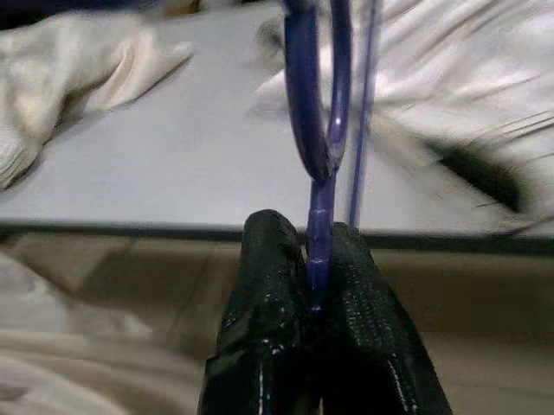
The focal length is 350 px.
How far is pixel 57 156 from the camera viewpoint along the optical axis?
333mm

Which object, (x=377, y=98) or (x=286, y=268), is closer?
(x=286, y=268)

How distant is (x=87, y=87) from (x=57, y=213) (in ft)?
0.726

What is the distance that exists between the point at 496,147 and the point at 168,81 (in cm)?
39.8

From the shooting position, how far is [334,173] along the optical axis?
0.228ft

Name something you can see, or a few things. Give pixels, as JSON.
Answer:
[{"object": "purple wire", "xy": [317, 103]}]

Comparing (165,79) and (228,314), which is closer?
(228,314)

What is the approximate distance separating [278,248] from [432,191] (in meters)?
0.140

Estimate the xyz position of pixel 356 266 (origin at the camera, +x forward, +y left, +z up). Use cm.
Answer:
(6.8, -1.6, -1.2)

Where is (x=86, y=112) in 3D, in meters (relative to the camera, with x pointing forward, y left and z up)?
(0.414, 0.221, 0.108)

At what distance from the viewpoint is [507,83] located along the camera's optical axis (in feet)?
0.637

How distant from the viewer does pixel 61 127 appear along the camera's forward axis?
401mm

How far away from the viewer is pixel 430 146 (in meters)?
0.192

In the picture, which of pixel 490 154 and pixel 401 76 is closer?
pixel 490 154

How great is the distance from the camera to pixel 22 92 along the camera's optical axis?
15.09 inches

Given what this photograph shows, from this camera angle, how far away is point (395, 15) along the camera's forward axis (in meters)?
0.259

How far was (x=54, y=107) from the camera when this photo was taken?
38.4 centimetres

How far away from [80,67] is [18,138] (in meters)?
0.111
